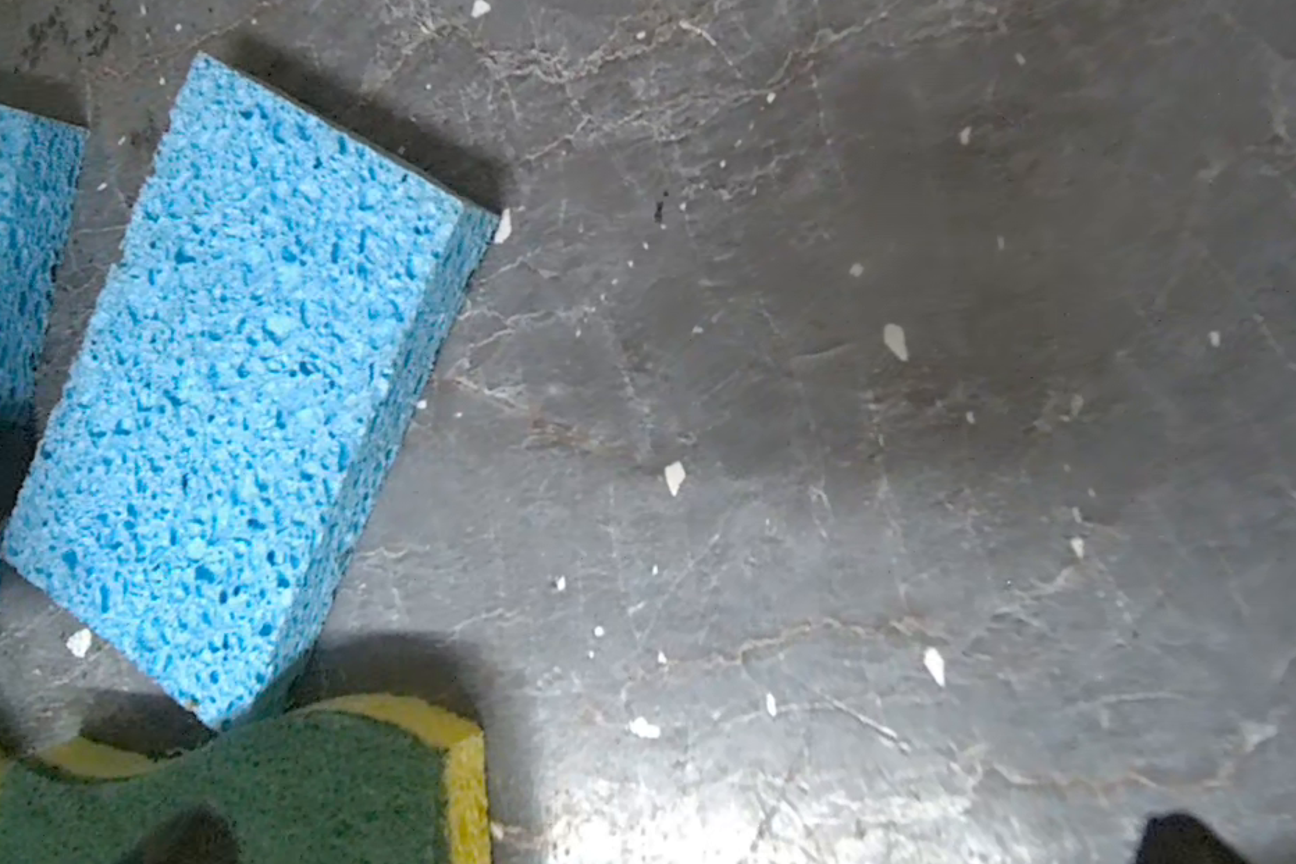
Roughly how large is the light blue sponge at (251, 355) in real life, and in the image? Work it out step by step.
Actual size ≈ 11.9 cm
Opposite edges: (124, 652), (347, 135)
Size in pixels = sqrt((347 - 124)^2 + (652 - 135)^2) = 563 px
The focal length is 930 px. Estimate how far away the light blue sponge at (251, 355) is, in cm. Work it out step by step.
Distance = focal length * actual size / size in pixels = 930 * 11.9 / 563 = 19.7 cm
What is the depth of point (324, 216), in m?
0.198
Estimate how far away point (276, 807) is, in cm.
18.5
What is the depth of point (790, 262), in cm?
18.4
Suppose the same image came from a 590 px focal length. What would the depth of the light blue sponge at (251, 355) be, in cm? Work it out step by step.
Distance = focal length * actual size / size in pixels = 590 * 11.9 / 563 = 12.5 cm
